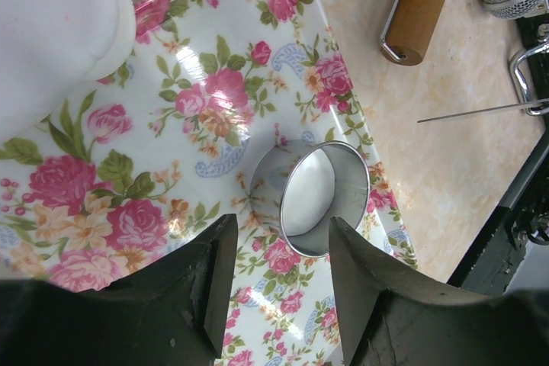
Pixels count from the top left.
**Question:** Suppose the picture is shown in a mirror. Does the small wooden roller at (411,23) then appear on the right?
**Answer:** no

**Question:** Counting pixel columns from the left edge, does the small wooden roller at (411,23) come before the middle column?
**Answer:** no

